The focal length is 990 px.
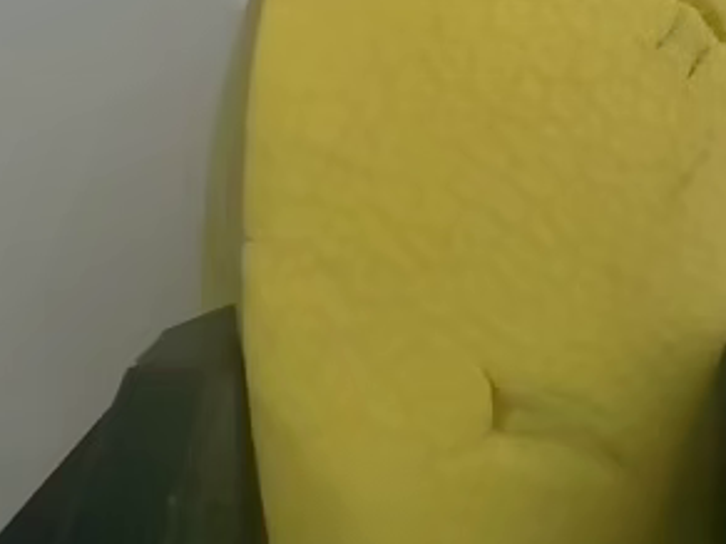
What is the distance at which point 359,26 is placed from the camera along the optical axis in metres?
0.08

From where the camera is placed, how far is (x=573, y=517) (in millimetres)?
82

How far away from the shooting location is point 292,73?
77 mm

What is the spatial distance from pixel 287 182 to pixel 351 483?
0.079 feet

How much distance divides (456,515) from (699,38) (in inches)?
1.89

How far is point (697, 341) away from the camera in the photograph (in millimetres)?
86

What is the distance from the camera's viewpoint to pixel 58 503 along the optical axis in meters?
0.07

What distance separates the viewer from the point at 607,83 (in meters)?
0.08

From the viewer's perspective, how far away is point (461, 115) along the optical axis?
80 mm

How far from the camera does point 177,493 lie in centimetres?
6.4

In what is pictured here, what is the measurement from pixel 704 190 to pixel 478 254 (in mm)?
23

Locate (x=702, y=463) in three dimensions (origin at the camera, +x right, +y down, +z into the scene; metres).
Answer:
(0.030, 0.017, 0.086)

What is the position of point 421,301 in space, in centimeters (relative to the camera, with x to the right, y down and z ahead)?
(0.5, 0.2, 7.9)

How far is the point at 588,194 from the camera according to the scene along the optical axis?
83 millimetres

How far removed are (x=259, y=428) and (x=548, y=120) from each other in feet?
0.11

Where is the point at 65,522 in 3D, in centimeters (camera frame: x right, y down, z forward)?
(-1.9, 1.6, 6.5)
